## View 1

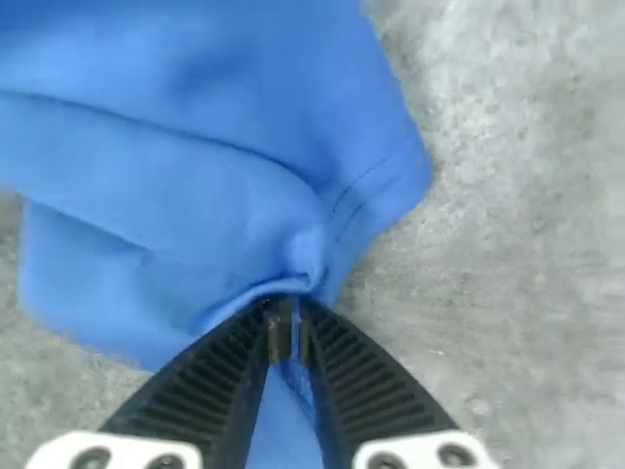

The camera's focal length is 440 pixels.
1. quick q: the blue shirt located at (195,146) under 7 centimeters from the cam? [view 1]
no
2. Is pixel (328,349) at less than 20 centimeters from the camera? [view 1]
yes
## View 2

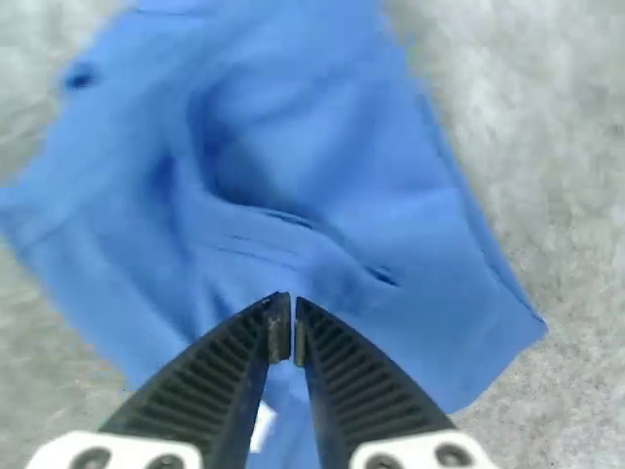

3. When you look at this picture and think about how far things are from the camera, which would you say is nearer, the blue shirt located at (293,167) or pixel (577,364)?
the blue shirt located at (293,167)
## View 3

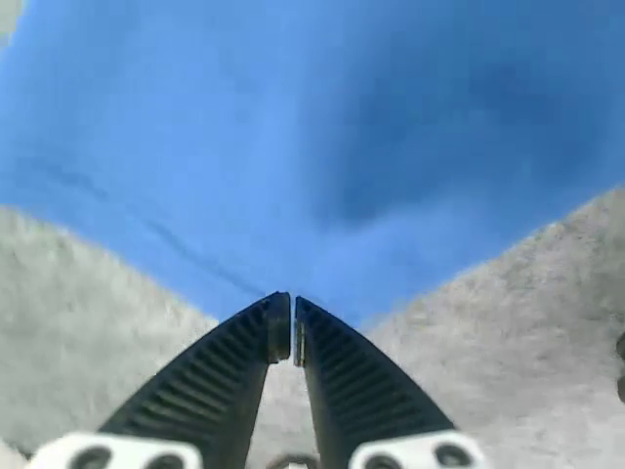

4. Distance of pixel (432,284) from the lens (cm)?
approx. 18.9 centimeters
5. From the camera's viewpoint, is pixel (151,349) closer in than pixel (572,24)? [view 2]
no
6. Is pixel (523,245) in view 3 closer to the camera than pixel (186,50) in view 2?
no
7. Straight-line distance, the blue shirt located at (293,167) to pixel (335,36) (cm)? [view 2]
approx. 4.2 centimeters
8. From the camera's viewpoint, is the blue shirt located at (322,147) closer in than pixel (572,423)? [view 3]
yes
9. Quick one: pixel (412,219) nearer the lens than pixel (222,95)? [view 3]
no
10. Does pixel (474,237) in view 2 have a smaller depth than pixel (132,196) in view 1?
no
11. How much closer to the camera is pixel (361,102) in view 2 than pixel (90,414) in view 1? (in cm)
3.5 centimeters
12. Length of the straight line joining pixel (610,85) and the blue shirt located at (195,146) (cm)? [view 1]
approx. 12.6 centimeters
